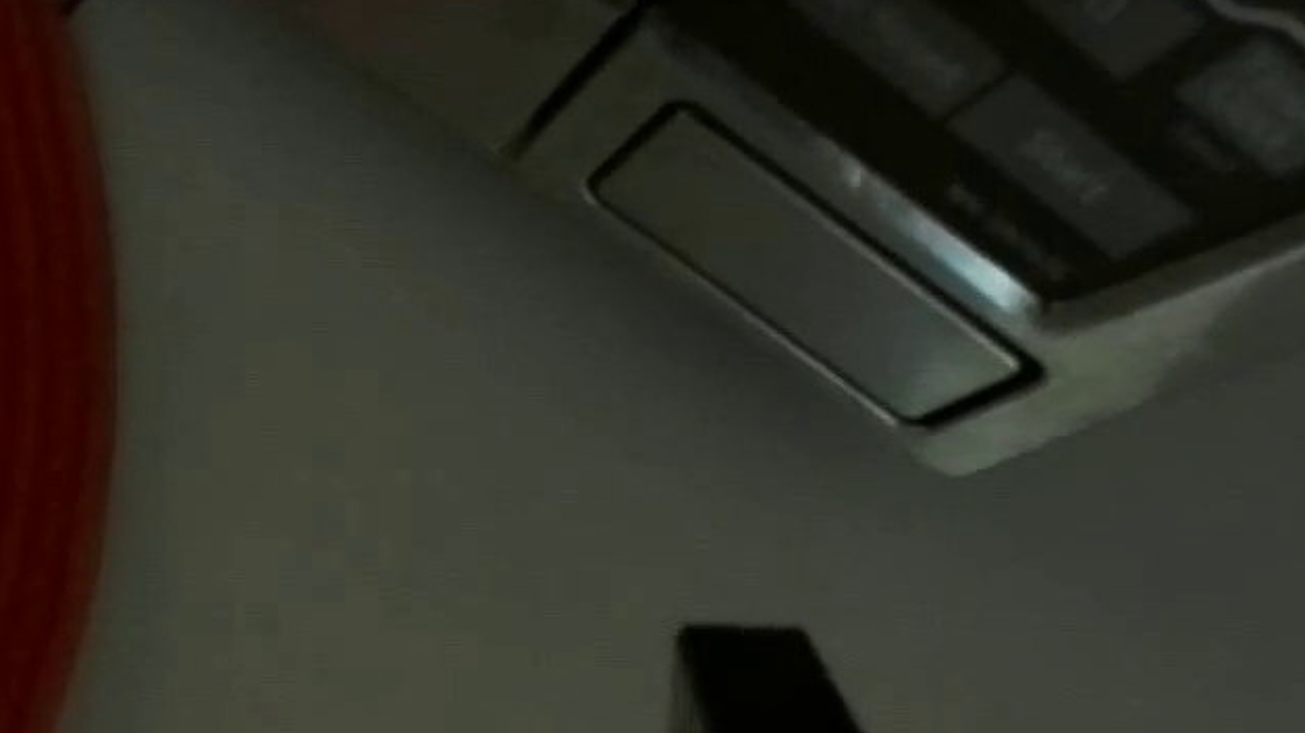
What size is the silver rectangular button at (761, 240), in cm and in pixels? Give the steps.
Actual span ~ 6.1 cm
Edge pixels: (633, 147), (974, 395)
Span in pixels = sqrt((974 - 633)**2 + (395 - 147)**2) = 422 px
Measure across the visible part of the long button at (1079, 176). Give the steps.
Actual span ~ 2.8 cm
Edge pixels: (982, 99), (1159, 240)
Span in pixels = sqrt((1159 - 982)**2 + (240 - 99)**2) = 226 px
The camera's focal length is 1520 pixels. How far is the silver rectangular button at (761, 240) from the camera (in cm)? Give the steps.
Distance = focal length * actual span / span in pixels = 1520 * 6.1 / 422 = 22.0 cm
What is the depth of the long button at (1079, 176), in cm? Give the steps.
Distance = focal length * actual span / span in pixels = 1520 * 2.8 / 226 = 18.8 cm
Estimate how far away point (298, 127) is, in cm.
24.0
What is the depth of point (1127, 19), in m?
0.160
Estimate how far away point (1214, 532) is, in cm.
29.9
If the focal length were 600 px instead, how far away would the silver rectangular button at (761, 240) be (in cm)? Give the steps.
Distance = focal length * actual span / span in pixels = 600 * 6.1 / 422 = 8.7 cm
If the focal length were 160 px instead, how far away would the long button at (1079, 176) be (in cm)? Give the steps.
Distance = focal length * actual span / span in pixels = 160 * 2.8 / 226 = 2.0 cm
